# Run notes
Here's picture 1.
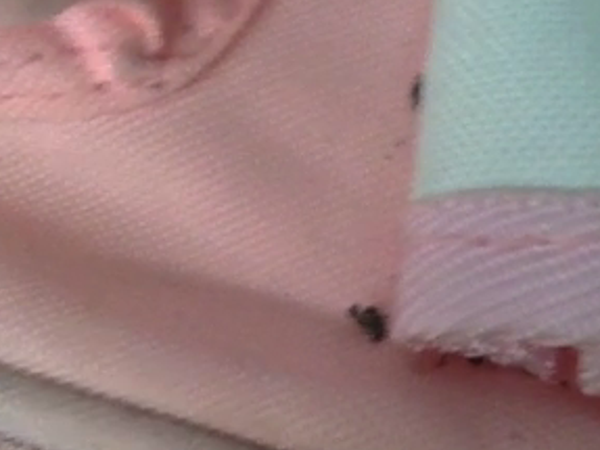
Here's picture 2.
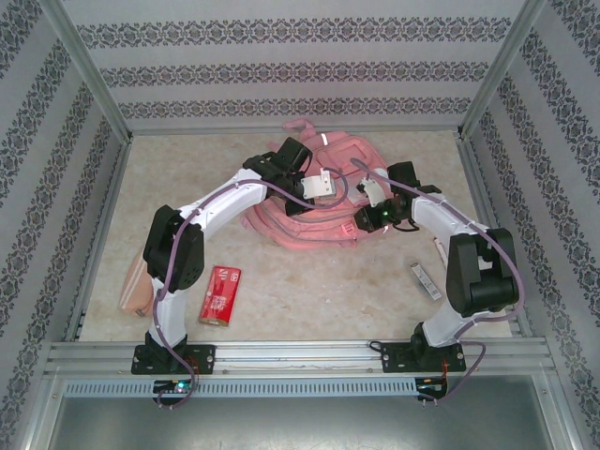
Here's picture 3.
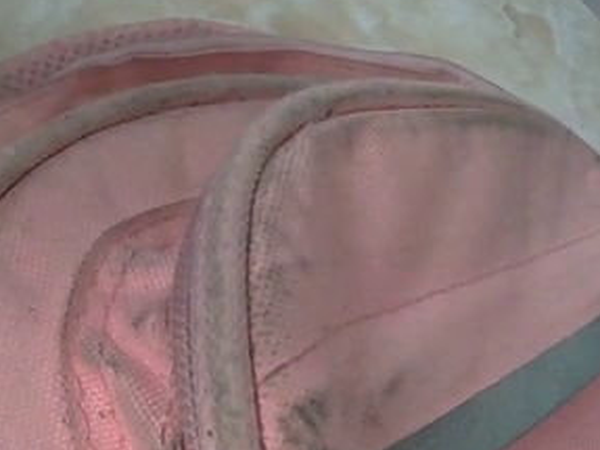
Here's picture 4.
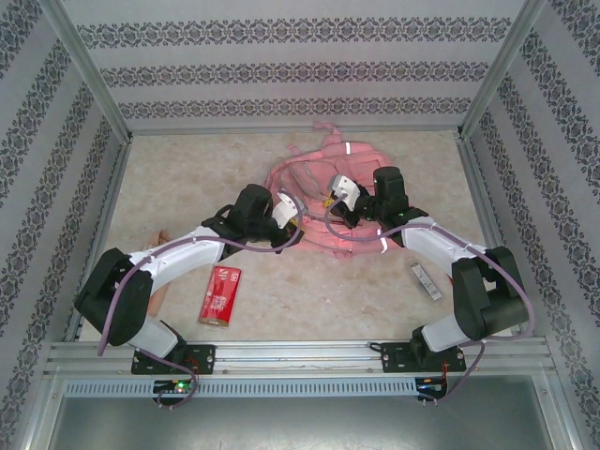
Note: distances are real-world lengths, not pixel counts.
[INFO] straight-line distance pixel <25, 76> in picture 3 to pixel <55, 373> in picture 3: 9.5 cm
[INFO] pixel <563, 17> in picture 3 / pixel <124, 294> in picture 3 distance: 45.2 cm
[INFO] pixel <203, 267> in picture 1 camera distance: 7.6 cm
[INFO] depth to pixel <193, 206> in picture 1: 7.6 cm
